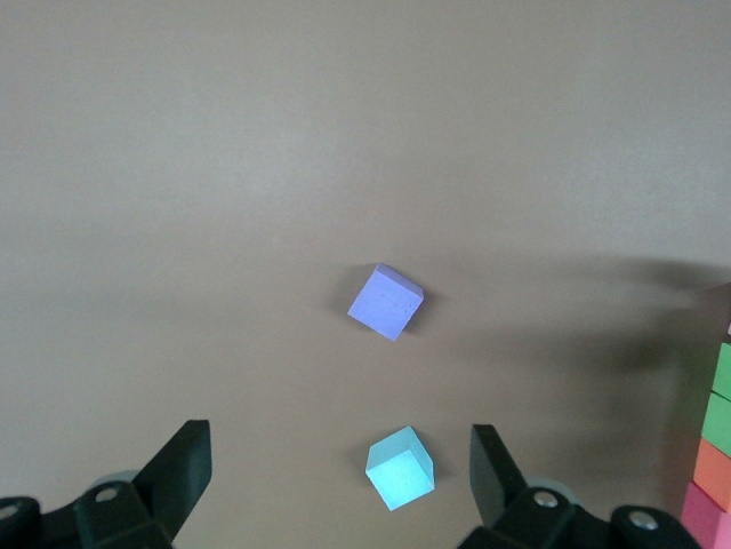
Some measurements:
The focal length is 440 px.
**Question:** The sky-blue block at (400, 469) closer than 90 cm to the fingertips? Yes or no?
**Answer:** yes

